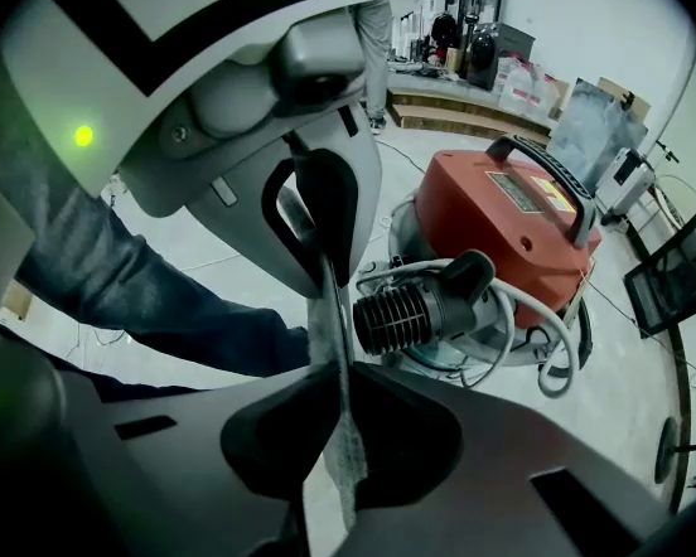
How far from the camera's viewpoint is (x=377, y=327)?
0.140 m

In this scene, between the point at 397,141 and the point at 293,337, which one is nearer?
the point at 293,337

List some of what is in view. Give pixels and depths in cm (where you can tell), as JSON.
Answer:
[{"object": "dust bag", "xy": [344, 451]}, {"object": "jeans-clad leg", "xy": [155, 300]}, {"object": "floor", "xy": [402, 139], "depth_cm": 107.3}, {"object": "red vacuum cleaner", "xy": [513, 217], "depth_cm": 12.0}]

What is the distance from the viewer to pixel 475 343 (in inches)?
6.83

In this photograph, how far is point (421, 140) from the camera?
106.0cm

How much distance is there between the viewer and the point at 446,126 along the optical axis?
1.115 meters

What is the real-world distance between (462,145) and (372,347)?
5.034ft

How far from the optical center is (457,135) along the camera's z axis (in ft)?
3.667

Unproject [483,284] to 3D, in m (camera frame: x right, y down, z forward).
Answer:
(0.093, 0.005, 0.114)

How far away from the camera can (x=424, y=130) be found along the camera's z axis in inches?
45.28

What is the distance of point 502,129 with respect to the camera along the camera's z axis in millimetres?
1065

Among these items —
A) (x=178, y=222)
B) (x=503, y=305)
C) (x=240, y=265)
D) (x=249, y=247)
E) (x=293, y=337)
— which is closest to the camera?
(x=249, y=247)

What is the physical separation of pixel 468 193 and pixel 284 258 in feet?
0.489

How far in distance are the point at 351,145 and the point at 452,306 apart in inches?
5.33

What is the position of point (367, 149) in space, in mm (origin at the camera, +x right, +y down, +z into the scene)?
(12, -80, 103)

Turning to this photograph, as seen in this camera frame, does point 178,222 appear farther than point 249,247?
Yes

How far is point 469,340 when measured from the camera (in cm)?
17.6

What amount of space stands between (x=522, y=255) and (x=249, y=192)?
0.177 m
